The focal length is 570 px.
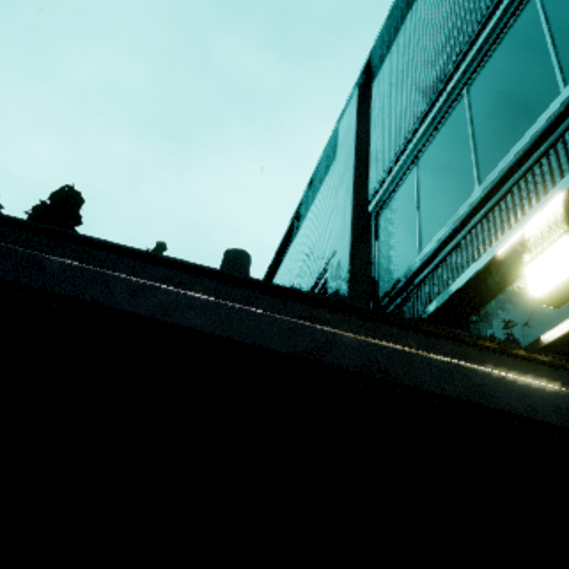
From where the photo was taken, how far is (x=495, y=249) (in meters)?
3.96

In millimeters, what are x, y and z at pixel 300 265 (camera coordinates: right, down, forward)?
(277, -438, 11746)

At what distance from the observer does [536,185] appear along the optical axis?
414 centimetres

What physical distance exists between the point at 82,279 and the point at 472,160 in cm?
459

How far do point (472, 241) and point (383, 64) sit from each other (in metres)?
4.76

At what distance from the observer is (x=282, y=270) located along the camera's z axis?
45.2 feet

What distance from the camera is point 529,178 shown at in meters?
4.24

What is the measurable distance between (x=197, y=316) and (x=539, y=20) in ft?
14.5

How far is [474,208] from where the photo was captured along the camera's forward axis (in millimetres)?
4950

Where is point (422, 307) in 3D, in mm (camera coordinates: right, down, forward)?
(1200, 158, 5584)

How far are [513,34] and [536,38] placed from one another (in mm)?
434

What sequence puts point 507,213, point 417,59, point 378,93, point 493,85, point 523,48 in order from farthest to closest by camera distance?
point 378,93
point 417,59
point 493,85
point 523,48
point 507,213

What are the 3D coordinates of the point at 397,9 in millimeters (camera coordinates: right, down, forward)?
(1595, -3826, 7776)

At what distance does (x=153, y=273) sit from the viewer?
1732 millimetres

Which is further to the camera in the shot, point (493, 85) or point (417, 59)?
point (417, 59)

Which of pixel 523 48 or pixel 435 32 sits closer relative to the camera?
pixel 523 48

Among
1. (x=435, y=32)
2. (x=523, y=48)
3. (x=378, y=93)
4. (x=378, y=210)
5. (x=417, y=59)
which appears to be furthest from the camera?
(x=378, y=93)

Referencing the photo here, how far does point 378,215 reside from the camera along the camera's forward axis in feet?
25.4

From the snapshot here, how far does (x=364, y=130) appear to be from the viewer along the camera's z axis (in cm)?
854

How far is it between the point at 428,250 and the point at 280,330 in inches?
166

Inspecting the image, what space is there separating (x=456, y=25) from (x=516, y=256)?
3.31 meters

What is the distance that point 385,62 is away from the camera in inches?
336

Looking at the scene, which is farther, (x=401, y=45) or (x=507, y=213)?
(x=401, y=45)
